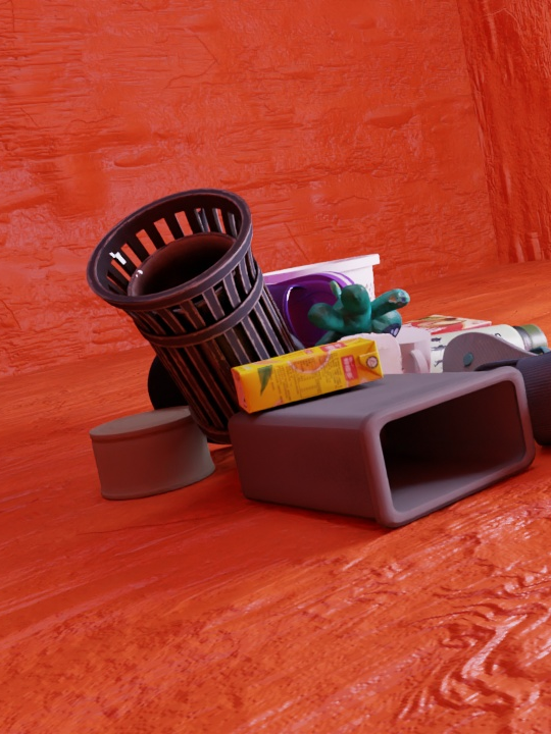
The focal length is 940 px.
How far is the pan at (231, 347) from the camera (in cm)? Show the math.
Edge pixels: (157, 397), (284, 320)
True span ~ 17.1 cm
Span in the image = sqrt((284 - 157)**2 + (397 - 320)**2) = 149 px
Distance from the camera = focal length * true span / span in the image = 940 * 17.1 / 149 = 107.9 cm
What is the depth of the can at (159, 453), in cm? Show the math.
Edge pixels: (96, 467), (207, 443)
True span ~ 12.9 cm
Span in the image = sqrt((207 - 96)**2 + (467 - 443)**2) = 114 px
Distance from the camera = focal length * true span / span in the image = 940 * 12.9 / 114 = 106.4 cm
